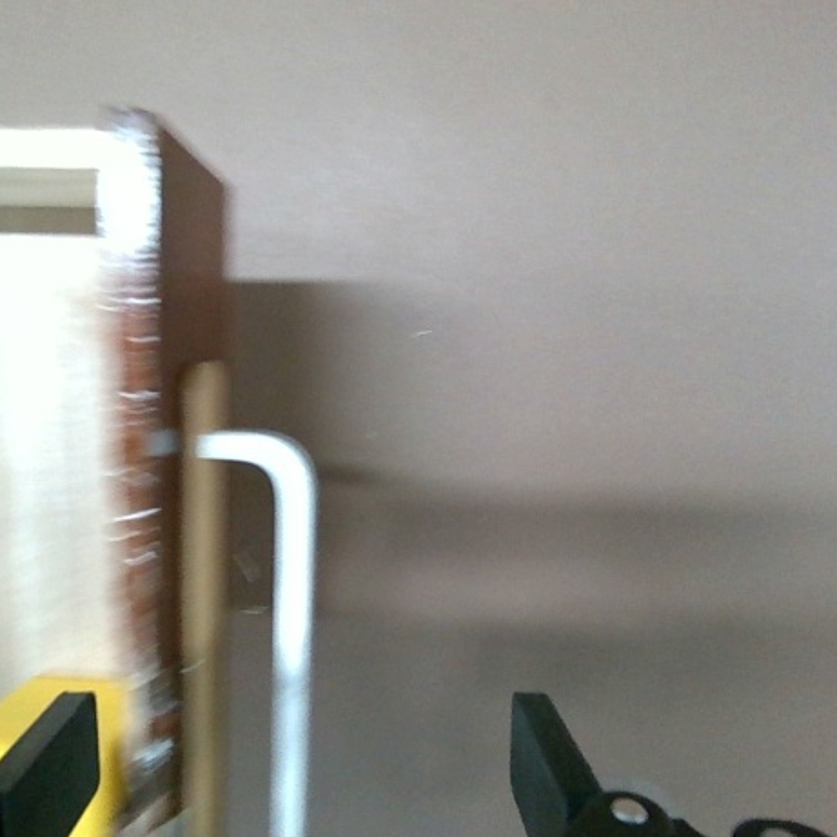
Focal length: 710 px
Question: Please find the distance between the white bar handle and the gripper's fingertips. In inches, please.
Answer: 2.8 in.

